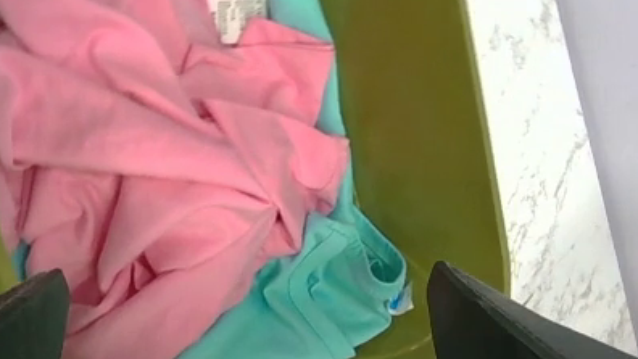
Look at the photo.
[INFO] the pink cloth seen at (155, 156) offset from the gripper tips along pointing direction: 135 millimeters.
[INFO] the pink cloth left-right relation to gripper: Left.
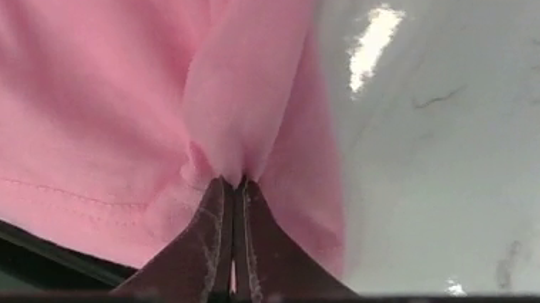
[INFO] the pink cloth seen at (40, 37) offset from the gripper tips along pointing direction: 30 millimeters.
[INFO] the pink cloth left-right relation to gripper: Left.
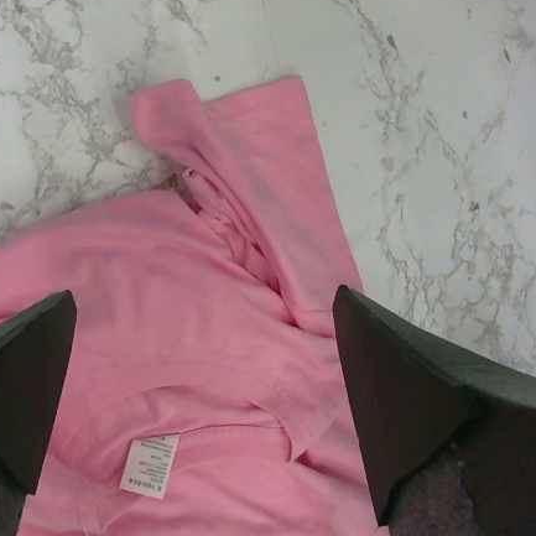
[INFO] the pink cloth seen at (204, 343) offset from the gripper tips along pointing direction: 76 millimeters.
